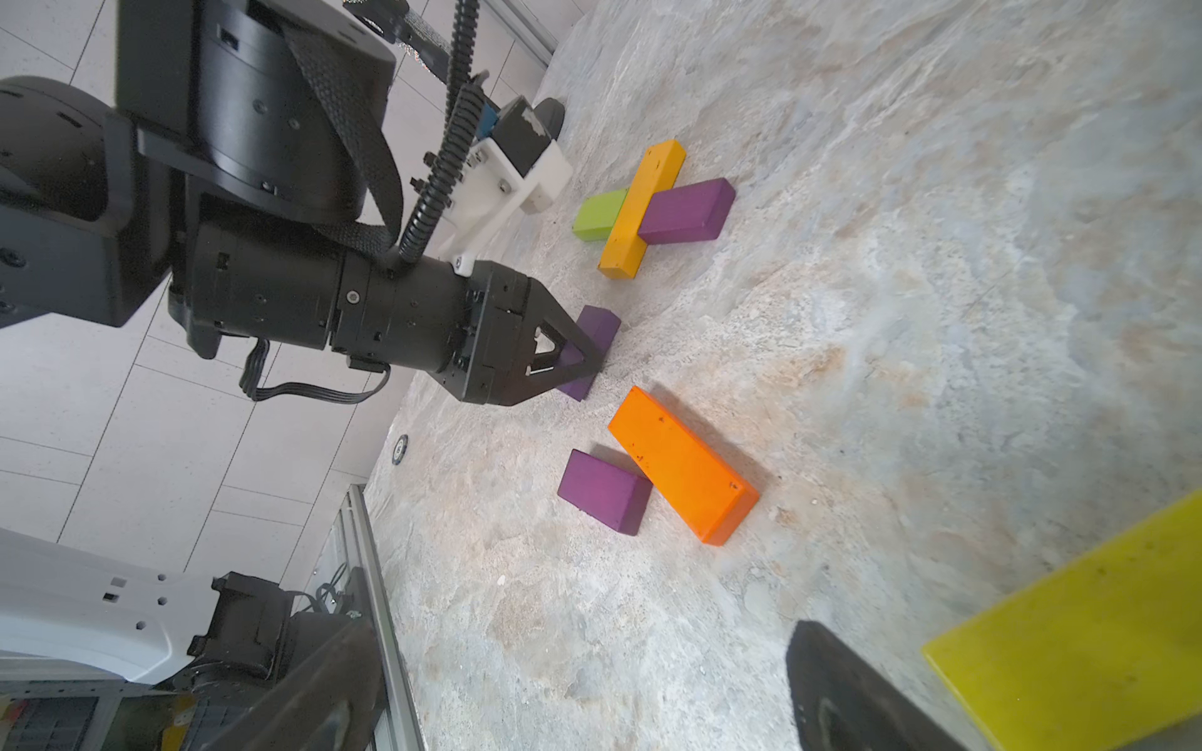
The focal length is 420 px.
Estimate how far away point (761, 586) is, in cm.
16.9
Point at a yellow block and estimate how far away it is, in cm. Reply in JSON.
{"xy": [657, 173], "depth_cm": 29.5}
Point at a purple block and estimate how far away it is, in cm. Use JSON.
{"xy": [611, 494], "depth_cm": 22.9}
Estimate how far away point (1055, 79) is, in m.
0.15
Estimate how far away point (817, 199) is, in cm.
20.8
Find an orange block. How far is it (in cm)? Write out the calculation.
Pixel: (711, 496)
Endpoints: (657, 488), (701, 440)
Size in the image = √((701 - 657)² + (488 - 440)²) = 65 px
Physical size ≈ 3.0 cm
Depth = focal length × physical size / size in the image = 420 × 3.0 / 65 = 19.4 cm
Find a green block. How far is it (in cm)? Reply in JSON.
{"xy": [598, 209], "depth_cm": 34.4}
